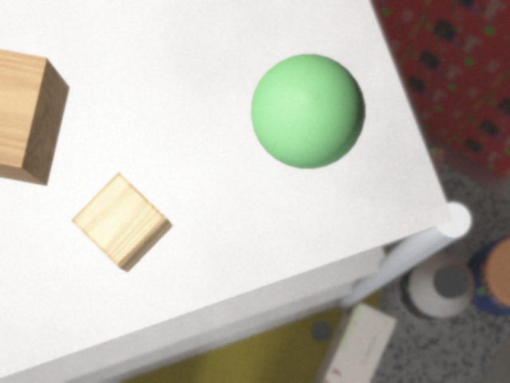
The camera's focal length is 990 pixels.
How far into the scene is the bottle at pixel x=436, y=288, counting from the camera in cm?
87.8 centimeters
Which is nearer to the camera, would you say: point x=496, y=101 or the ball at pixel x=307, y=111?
the ball at pixel x=307, y=111
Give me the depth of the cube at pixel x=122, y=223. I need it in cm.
36.0 centimeters
